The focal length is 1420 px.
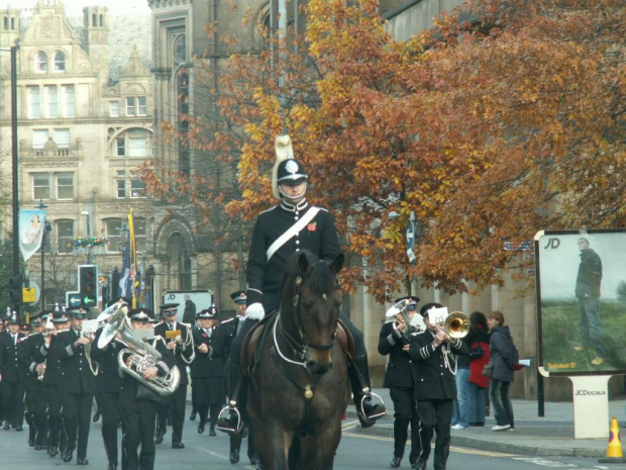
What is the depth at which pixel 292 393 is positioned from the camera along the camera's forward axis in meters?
9.57

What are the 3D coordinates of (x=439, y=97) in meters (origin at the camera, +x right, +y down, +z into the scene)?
(1.84, -1.99, 20.61)

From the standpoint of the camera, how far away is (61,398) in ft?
64.1

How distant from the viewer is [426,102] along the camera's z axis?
20.9 m

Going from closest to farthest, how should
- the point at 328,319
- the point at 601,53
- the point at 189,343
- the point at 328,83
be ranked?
the point at 328,319 → the point at 601,53 → the point at 189,343 → the point at 328,83

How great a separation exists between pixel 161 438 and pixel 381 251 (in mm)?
7703

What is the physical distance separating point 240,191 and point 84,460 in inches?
808

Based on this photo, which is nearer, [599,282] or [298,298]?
[298,298]

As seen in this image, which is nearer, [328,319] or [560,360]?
[328,319]

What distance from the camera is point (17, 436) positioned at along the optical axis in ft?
87.1

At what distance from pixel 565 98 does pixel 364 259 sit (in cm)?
1279

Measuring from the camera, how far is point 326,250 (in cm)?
1041

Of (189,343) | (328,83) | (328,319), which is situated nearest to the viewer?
(328,319)

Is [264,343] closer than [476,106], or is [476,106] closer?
[264,343]

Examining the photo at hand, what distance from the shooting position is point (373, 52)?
1076 inches

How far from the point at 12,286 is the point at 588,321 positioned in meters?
23.3

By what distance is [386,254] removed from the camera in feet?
86.8

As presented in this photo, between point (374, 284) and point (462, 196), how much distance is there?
17.2 ft

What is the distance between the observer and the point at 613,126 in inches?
752

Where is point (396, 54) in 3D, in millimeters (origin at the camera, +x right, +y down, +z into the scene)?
(1608, -3489, 27453)

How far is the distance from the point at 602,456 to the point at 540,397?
257 inches

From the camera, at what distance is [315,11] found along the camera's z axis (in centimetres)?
2839

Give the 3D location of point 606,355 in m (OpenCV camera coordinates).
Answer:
(4.02, 1.65, 19.50)
